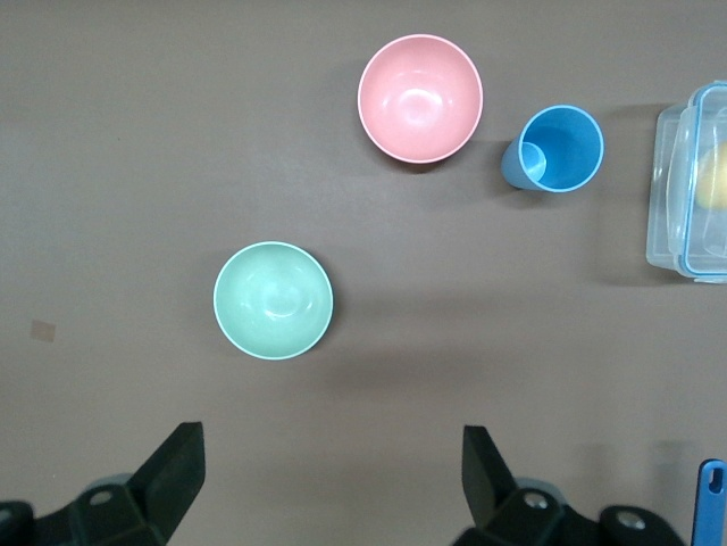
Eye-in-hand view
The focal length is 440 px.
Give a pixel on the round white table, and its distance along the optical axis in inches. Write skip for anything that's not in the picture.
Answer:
skip
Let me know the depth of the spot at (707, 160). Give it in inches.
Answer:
19.2
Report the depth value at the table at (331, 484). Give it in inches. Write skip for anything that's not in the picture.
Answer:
22.6
